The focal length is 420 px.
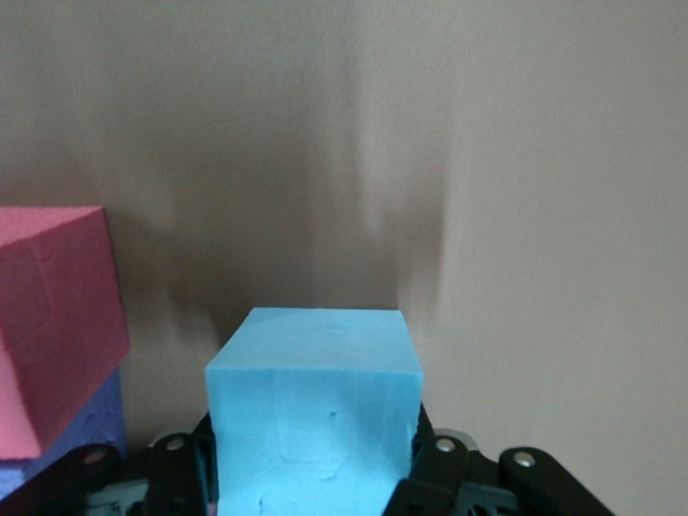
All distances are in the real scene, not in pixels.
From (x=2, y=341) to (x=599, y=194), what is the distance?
0.200 metres

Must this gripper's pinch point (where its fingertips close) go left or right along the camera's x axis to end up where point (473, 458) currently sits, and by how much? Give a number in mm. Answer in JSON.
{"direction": "right", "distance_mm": 45}

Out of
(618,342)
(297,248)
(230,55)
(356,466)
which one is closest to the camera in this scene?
(356,466)

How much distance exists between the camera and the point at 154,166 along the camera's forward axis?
148mm

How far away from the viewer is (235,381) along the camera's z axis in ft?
0.375

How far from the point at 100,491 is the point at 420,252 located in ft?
0.411

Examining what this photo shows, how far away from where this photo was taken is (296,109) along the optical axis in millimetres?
146

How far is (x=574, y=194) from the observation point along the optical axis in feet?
0.531

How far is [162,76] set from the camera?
0.140 m

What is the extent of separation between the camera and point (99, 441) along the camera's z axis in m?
0.157

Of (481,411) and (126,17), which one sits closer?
(126,17)

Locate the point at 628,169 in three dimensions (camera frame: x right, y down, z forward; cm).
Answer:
(10.9, -3.6, 16.0)

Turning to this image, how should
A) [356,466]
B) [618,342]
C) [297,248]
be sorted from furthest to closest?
[618,342], [297,248], [356,466]

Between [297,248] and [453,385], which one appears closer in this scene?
[297,248]

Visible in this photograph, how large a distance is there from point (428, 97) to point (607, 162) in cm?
7.5

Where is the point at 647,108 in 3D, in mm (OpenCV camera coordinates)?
(112, -58, 154)

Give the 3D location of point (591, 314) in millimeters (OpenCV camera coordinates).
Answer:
(106, 22, 179)

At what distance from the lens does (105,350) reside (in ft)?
0.496

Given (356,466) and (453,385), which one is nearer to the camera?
(356,466)

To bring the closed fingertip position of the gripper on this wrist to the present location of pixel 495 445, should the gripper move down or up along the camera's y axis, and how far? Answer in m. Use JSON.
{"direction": "down", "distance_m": 0.025}

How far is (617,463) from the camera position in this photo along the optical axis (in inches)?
8.10

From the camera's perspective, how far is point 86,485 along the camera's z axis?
0.097 meters

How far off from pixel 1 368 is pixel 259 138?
0.330ft

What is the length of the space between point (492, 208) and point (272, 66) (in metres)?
0.096

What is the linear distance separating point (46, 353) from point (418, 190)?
0.431 ft

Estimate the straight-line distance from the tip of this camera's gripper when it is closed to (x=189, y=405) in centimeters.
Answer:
6.0

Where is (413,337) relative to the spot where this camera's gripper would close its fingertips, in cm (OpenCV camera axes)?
(3.8, -3.1, 1.2)
